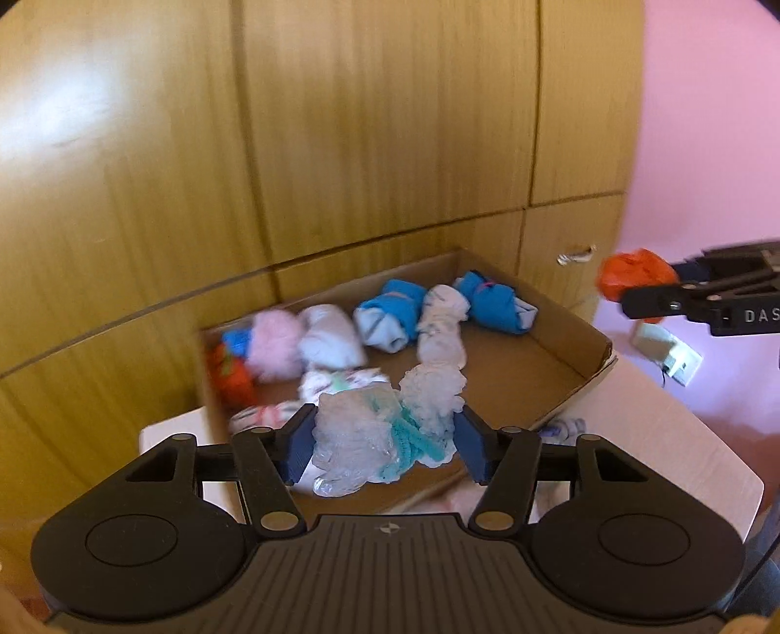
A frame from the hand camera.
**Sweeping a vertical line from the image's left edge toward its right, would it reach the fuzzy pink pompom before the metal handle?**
Yes

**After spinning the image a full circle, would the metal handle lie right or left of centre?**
Right

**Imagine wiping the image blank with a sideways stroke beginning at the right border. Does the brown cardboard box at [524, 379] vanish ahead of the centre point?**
Yes

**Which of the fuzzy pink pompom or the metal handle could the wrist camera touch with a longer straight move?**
The metal handle

